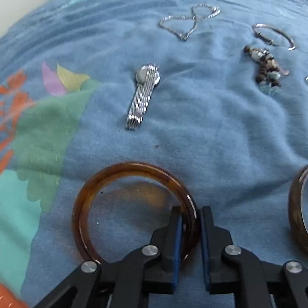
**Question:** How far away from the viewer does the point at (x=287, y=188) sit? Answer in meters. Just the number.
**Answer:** 0.111

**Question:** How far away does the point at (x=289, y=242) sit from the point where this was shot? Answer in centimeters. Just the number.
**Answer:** 9.3

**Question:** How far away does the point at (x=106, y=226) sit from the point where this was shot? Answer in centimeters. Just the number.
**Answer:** 11.3

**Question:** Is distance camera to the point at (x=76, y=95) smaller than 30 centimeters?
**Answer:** Yes

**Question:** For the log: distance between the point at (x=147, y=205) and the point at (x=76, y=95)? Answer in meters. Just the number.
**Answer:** 0.118

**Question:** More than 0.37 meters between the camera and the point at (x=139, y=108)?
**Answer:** No

